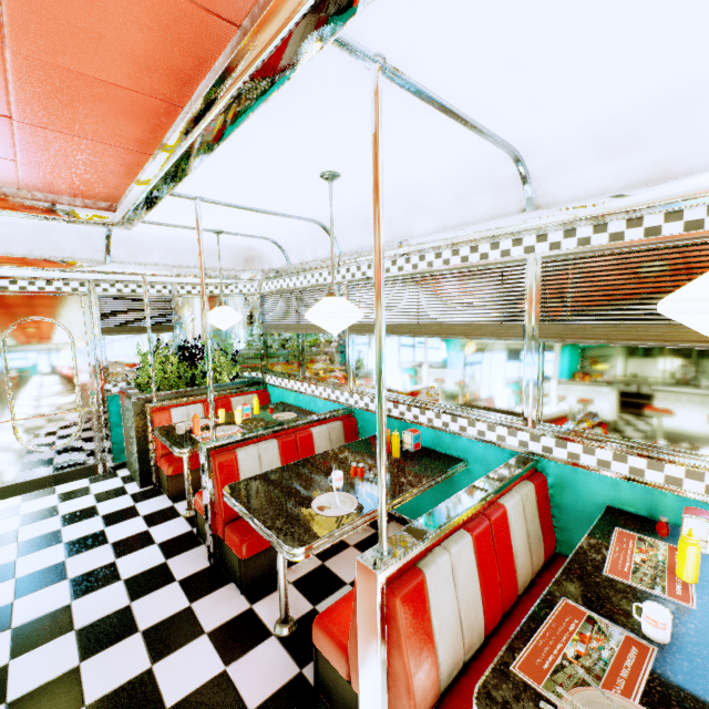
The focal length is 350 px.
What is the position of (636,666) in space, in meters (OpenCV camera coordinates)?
(0.98, 1.09, 1.23)

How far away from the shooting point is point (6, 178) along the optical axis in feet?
8.73

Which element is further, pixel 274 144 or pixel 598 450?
pixel 598 450

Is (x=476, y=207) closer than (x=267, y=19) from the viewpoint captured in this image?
No

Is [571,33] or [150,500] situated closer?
[571,33]

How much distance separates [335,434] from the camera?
149 inches

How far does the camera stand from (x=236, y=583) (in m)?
2.84

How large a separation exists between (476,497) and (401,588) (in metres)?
0.75

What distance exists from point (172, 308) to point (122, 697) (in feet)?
14.9

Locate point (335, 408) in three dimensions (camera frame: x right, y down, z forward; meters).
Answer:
(-0.23, 0.65, 4.29)

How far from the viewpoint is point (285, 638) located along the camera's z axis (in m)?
2.38

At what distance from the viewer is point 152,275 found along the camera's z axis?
14.0 feet

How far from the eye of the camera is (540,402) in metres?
2.54

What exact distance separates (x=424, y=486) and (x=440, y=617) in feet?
3.37

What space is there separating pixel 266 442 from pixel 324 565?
1.17 m

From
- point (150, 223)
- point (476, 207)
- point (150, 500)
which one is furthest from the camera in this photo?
point (150, 500)

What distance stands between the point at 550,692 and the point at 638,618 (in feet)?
1.95

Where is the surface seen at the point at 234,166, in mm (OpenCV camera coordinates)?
(-772, -1206, 2277)

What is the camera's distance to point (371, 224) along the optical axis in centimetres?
332

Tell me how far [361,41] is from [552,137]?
51.2 inches

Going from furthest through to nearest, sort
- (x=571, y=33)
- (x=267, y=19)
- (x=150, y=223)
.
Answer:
(x=150, y=223) → (x=571, y=33) → (x=267, y=19)

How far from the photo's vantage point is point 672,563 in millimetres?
1725

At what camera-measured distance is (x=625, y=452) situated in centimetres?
215
